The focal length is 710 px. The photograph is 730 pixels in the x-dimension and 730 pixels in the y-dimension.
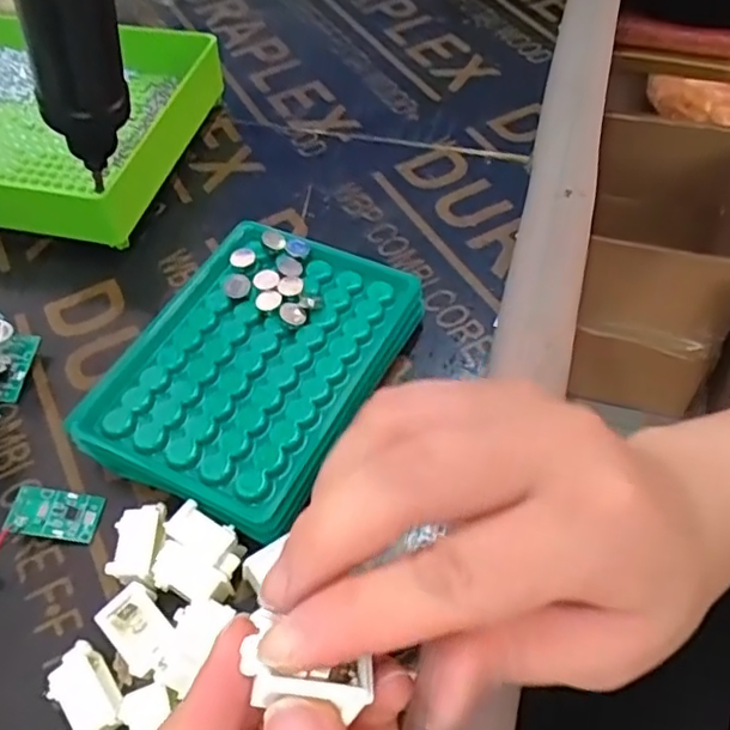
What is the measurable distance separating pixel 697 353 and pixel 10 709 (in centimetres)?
95.4

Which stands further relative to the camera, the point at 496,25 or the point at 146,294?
the point at 496,25

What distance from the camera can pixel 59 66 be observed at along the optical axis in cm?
26.3

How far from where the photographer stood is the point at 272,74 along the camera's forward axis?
0.449 m

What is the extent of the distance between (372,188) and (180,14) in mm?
238

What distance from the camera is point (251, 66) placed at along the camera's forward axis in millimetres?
458

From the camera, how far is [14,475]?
28.8cm

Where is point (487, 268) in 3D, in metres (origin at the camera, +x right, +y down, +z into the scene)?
(0.060, -0.047, 0.346)

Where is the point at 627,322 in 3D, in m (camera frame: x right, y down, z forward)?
(0.363, -0.059, 0.982)

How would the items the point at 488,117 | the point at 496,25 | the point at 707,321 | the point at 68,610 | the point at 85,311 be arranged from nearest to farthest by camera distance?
the point at 68,610, the point at 85,311, the point at 488,117, the point at 496,25, the point at 707,321

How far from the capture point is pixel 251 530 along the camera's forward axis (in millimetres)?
253

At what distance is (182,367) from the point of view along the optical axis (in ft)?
0.969

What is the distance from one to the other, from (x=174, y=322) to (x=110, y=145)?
3.17 inches

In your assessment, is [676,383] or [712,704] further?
[676,383]

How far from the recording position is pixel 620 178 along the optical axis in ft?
3.804

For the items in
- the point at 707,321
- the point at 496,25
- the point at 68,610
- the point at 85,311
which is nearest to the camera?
the point at 68,610

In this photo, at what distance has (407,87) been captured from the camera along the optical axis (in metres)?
0.432

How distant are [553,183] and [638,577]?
250 mm

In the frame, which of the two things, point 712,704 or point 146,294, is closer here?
point 712,704

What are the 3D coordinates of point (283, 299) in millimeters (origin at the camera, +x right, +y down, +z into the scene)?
(-35, -28, 304)

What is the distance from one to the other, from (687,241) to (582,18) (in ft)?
2.910

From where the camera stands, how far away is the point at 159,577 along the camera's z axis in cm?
24.6

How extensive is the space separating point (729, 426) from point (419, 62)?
12.04 inches
